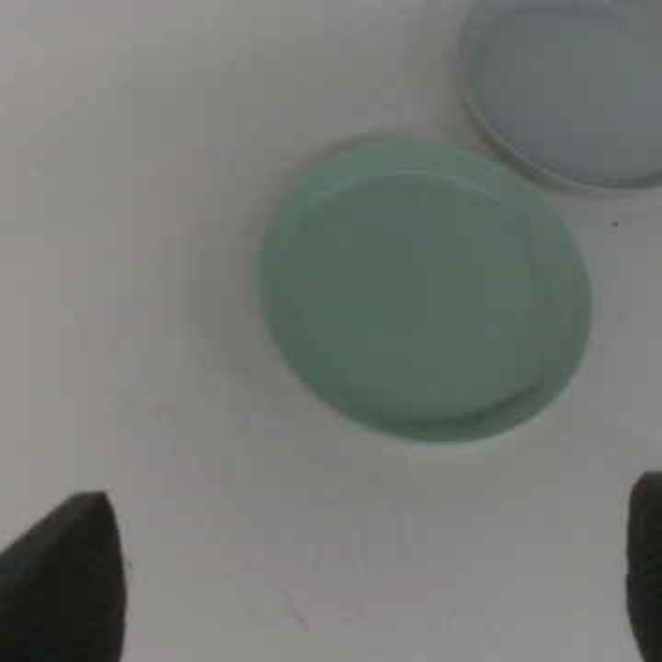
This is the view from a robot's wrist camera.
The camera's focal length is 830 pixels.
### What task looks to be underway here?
It's not certain, but the open gripper may be about to pick up or move one of the round dishes.

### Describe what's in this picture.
A pale green shallow round dish sits on a white surface, with a grey-blue one partly in view at the top right and dark gripper fingers at the bottom corners.

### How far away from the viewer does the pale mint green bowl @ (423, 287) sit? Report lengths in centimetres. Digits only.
46.4

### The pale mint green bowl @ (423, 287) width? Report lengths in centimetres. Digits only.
18.2

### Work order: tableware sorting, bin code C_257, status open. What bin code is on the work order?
The bin code is C_257.

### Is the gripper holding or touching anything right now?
No, the gripper is open with nothing between its fingers.

